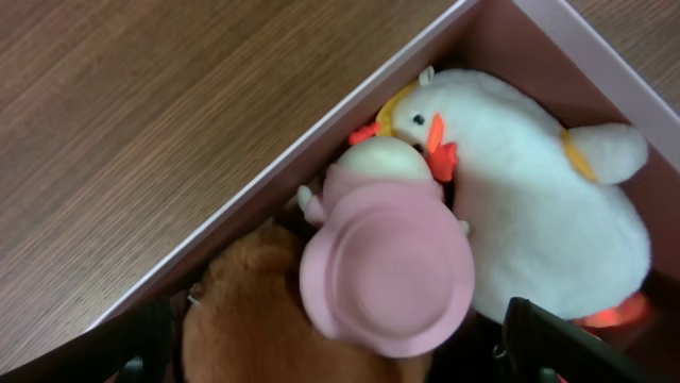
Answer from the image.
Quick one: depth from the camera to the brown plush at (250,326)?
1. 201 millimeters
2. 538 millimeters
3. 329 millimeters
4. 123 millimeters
4
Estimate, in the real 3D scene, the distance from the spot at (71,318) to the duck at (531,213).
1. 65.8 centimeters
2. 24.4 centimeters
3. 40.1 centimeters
2
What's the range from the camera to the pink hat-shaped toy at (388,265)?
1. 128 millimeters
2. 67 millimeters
1
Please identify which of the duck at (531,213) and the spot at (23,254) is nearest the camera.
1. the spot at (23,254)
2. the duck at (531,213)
2
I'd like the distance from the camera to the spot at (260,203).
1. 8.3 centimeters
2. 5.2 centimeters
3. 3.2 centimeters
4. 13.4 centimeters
4
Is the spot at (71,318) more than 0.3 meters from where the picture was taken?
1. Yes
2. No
2
